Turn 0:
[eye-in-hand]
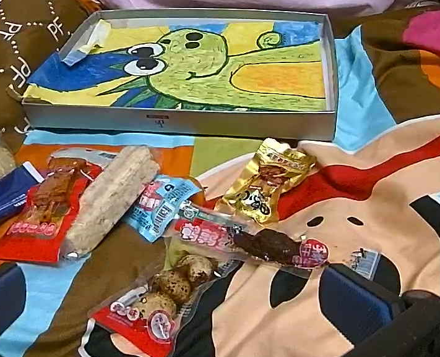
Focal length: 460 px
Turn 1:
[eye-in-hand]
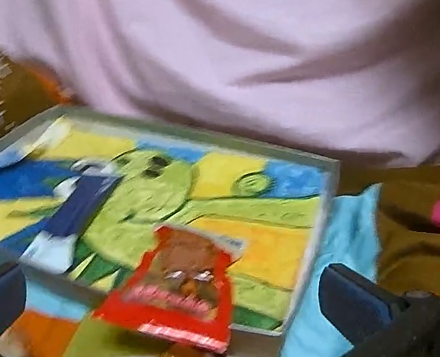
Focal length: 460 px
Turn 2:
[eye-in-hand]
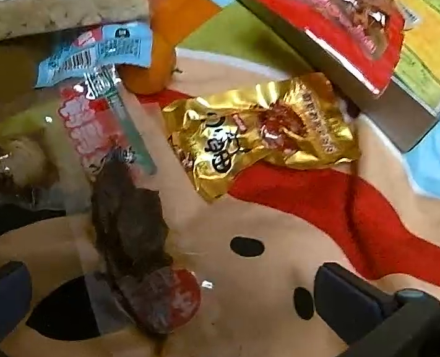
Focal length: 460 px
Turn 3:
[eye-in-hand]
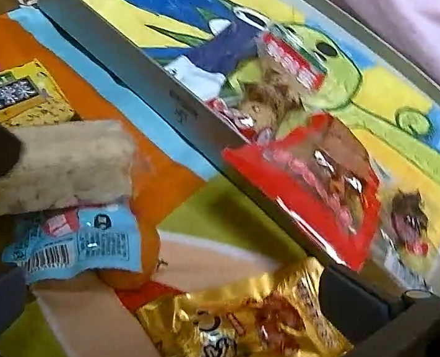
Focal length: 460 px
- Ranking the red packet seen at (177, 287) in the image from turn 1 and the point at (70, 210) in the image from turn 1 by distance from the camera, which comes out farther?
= point at (70, 210) in the image from turn 1
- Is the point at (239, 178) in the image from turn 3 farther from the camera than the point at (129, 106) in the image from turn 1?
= No
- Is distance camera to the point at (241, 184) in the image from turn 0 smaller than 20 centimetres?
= No
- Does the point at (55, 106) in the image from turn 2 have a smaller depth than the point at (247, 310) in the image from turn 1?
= Yes
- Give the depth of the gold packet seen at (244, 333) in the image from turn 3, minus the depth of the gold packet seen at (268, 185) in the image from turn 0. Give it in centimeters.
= -22.3
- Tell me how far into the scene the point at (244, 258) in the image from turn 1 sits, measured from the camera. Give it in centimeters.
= 38.1
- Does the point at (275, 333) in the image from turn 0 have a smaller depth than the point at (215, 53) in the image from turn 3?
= Yes
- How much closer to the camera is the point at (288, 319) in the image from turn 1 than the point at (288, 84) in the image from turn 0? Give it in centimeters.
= 24.8
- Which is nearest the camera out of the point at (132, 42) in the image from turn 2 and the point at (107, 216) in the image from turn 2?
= point at (107, 216) in the image from turn 2
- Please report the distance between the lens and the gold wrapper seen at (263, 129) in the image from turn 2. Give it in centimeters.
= 24.8
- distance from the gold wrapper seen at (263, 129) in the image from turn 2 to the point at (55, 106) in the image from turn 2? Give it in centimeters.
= 11.0
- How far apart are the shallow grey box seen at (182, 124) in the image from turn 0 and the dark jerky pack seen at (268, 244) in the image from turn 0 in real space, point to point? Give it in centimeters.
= 18.2
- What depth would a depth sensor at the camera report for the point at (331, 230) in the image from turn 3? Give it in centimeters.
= 20.7
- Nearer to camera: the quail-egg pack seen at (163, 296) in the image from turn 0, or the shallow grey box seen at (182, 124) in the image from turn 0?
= quail-egg pack
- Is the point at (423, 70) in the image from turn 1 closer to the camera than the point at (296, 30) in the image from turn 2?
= No
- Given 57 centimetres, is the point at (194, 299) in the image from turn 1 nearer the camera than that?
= Yes
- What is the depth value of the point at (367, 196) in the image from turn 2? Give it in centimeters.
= 23.3
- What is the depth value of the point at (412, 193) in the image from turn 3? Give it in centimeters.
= 29.6
